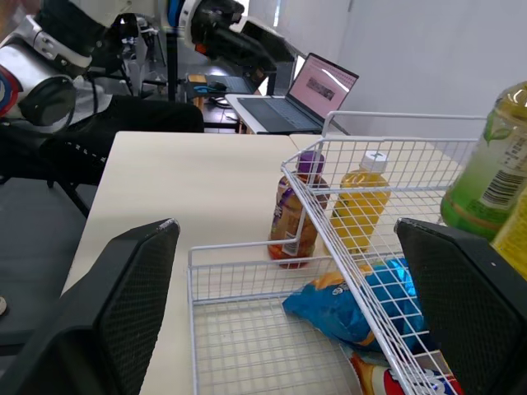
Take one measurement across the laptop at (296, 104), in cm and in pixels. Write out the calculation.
Physical size ≈ 34.4 cm
Edge pixels: (264, 125), (348, 71)
Apparent size = √((348 - 264)² + (125 - 71)²) = 100 px
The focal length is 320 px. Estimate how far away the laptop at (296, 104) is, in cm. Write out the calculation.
Distance = focal length × physical size / apparent size = 320 × 34.4 / 100 = 110.1 cm
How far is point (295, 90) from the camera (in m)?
1.272
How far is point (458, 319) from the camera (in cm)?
7.3
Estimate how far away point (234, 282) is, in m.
0.379
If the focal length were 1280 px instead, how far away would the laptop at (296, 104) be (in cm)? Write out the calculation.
Distance = focal length × physical size / apparent size = 1280 × 34.4 / 100 = 440.3 cm
